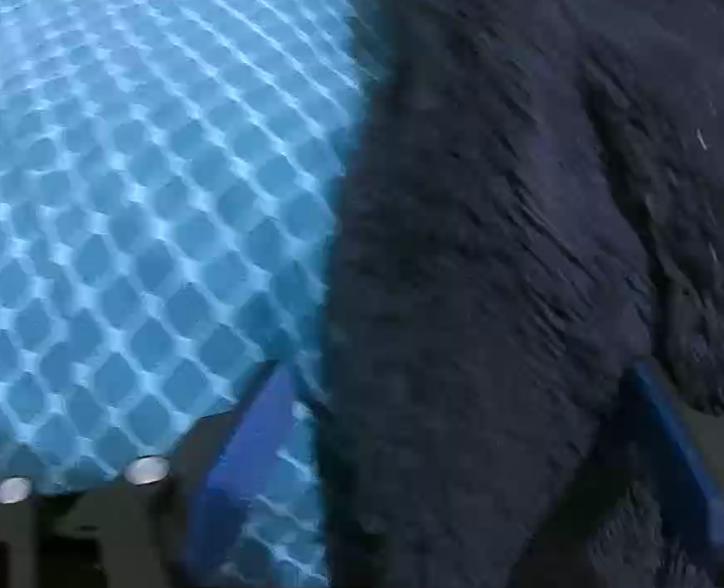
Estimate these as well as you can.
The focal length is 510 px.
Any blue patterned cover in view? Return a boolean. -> true
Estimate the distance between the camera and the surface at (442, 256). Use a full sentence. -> Seen from the camera, the surface at (442, 256) lies at a depth of 4.4in.
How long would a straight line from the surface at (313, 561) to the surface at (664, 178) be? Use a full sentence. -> The actual distance between the surface at (313, 561) and the surface at (664, 178) is close to 5.3in.
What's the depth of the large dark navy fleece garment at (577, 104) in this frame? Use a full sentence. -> From where the picture was taken, the large dark navy fleece garment at (577, 104) is about 5.2in away.
